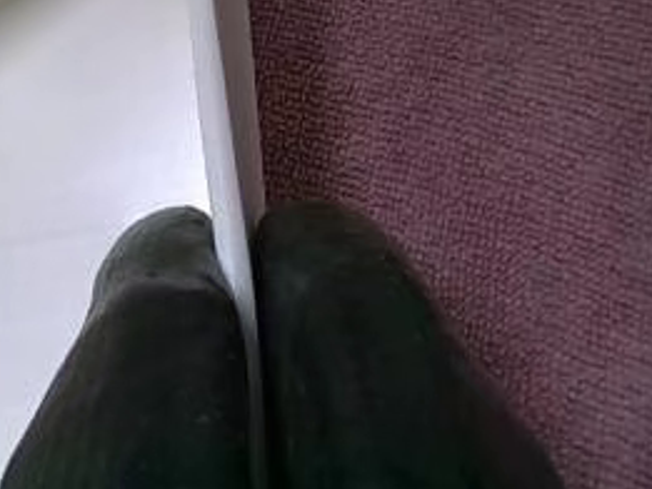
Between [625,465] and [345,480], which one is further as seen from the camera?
[625,465]

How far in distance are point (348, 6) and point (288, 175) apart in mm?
24

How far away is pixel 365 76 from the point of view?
127 mm

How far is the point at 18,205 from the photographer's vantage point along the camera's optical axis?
0.422 ft

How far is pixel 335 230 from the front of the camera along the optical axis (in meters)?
0.08

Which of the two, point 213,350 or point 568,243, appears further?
point 568,243

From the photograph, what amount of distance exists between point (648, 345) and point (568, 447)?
0.043 ft

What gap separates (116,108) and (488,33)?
4.7 centimetres

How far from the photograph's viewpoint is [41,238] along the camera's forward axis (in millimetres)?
126

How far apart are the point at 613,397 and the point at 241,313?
0.153 ft

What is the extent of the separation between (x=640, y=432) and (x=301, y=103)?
0.05 m

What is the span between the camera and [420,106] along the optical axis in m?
0.12

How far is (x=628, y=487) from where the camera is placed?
0.10 meters

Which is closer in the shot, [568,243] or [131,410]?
[131,410]

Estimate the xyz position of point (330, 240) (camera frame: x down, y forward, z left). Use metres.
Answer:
(0.000, 0.081, 0.000)

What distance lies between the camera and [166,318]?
7.1cm

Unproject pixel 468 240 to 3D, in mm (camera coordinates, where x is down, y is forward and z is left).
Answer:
(-1, 116, -15)

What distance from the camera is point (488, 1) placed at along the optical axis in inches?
4.95

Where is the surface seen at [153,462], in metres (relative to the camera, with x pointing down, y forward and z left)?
(0.013, 0.061, 0.010)

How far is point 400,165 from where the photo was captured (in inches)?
4.78
